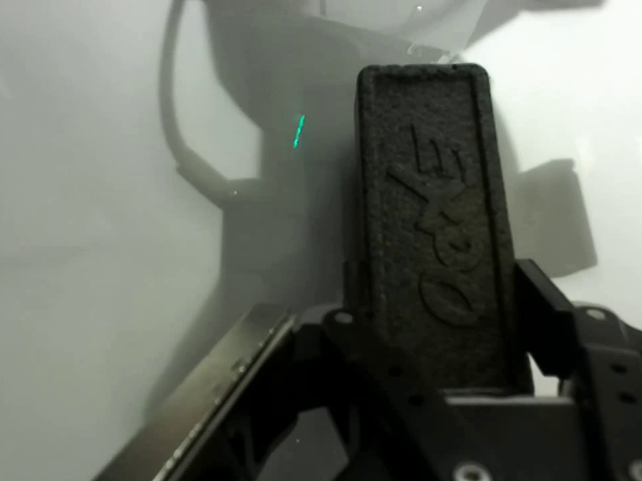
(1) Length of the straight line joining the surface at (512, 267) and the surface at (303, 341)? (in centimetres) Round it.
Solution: Around 7 centimeters.
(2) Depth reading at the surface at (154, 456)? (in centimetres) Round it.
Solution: 8 centimeters from the camera.
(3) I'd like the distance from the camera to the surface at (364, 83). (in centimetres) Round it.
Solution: 17 centimeters.
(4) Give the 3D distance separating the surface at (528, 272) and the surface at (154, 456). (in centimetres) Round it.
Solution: Roughly 12 centimeters in a straight line.
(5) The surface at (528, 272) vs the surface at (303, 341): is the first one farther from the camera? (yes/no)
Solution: yes
